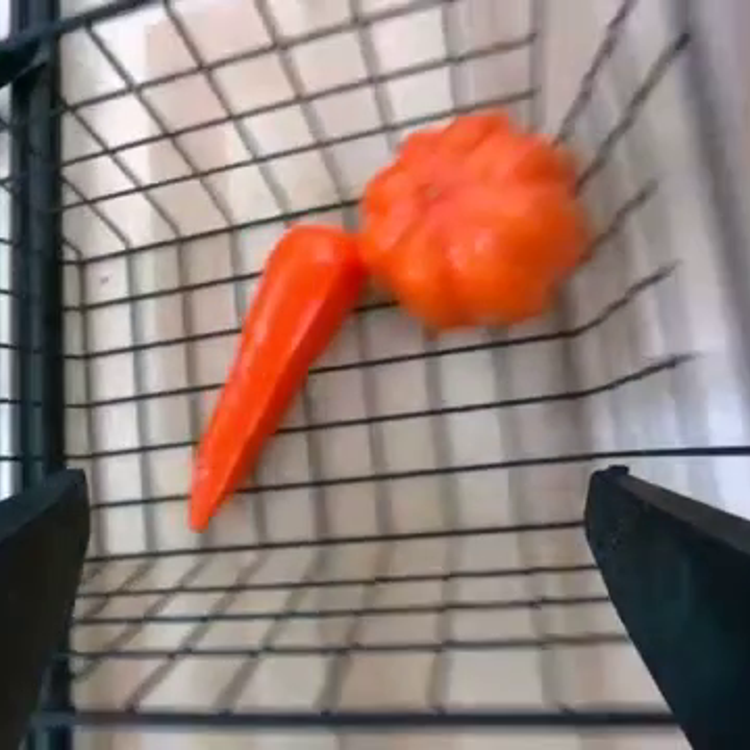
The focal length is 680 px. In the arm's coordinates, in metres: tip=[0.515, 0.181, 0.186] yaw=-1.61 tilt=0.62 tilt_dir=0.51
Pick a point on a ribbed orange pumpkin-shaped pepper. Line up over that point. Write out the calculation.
Ribbed orange pumpkin-shaped pepper: at (478, 215)
Where the gripper would land: (463, 499)
Offset right in the image ≈ 0.016 m
Offset up in the image ≈ 0.098 m
Image right, in the arm's axes = (cos(yaw), sin(yaw)) = (cos(-1.61), sin(-1.61)) = (-0.039, -0.999)
Image up, in the arm's axes = (-sin(yaw), cos(yaw)) = (0.999, -0.039)
Move = offset right × image right + offset up × image up = 0.016 × (-0.039, -0.999) + 0.098 × (0.999, -0.039) = (0.097, -0.020) m
Target = tip + move = (0.515, 0.181) + (0.097, -0.020) = (0.612, 0.161) m
Distance to move = √(0.097² + (-0.020)²) = 0.099 m
Lined up already (within 0.02 m)? 0.099 ≥ 0.02, so no
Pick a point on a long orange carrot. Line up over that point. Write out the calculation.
Long orange carrot: at (273, 359)
Where the gripper would land: (463, 499)
Offset right in the image ≈ -0.070 m
Offset up in the image ≈ 0.057 m
Image right, in the arm's axes = (cos(yaw), sin(yaw)) = (cos(-1.61), sin(-1.61)) = (-0.039, -0.999)
Image up, in the arm's axes = (-sin(yaw), cos(yaw)) = (0.999, -0.039)
Move = offset right × image right + offset up × image up = -0.070 × (-0.039, -0.999) + 0.057 × (0.999, -0.039) = (0.060, 0.068) m
Target = tip + move = (0.515, 0.181) + (0.060, 0.068) = (0.575, 0.249) m
Distance to move = √(0.060² + 0.068²) = 0.091 m
Lined up already (within 0.02 m)? 0.091 ≥ 0.02, so no
